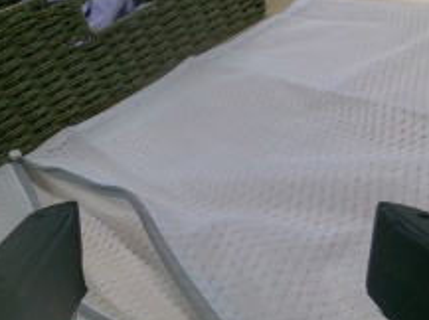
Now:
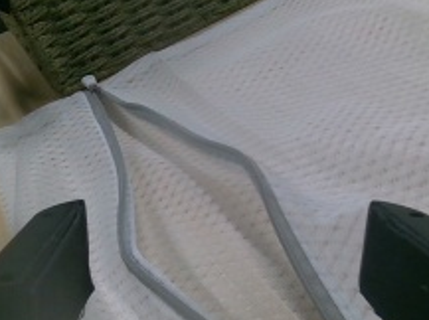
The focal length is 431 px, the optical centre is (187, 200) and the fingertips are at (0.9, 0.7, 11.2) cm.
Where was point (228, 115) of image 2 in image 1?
[129, 169]
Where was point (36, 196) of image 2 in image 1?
out of view
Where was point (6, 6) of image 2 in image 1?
out of view
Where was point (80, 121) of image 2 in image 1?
[6, 186]
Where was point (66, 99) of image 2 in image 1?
out of view
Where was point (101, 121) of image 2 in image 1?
[25, 184]
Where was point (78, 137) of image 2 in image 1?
[4, 199]
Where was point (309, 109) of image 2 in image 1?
[192, 157]
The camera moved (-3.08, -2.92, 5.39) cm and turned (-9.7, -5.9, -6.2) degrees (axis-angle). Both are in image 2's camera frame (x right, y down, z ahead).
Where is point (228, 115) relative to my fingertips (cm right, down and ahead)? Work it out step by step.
Match in image 1: (129, 169)
Lens distortion: small
Corrected for the turn = (129, 169) rotated by (9.7, 5.9, 6.2) degrees = (181, 91)
Parallax in x = 181 - 228 = -47 px
Pixels from centre = 181 - 187 = -6 px
Depth = (focal length * move right - pixels from centre * move ahead) / parallax = (431 * (-3.08) - (-6) * 5.39) / (-47) = (-1327.48 - (-32.34)) / (-47) = -1295.14 / (-47) = 27.6 cm
Right of the camera = (x - centre x) * depth / focal length = (228 - 187) * 27.6 / 431 = 2.6 cm
Down from the camera = (y - centre y) * depth / focal length = (115 - 200) * 27.6 / 431 = -5.4 cm
From the fingertips = (right, down, depth) - fingertips = (2.6, -5.4, 27.6) - (0.9, 0.7, 11.2) = (1.7, -6.1, 16.4) cm
Would the fingertips close on that exact spot? no
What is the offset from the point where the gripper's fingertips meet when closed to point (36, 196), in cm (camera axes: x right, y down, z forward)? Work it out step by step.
Match in image 1: out of view, so can't triangulate
Depth by eye: about 26.7 cm
Right of the camera = (x - centre x) * depth / focal length = (36 - 187) * 26.7 / 431 = -9.4 cm
Down from the camera = (y - centre y) * depth / focal length = (196 - 200) * 26.7 / 431 = -0.2 cm
From the fingertips = (right, down, depth) - fingertips = (-9.4, -0.2, 26.7) - (0.9, 0.7, 11.2) = (-10.3, -0.9, 15.5) cm
Would the fingertips close on that exact spot? no
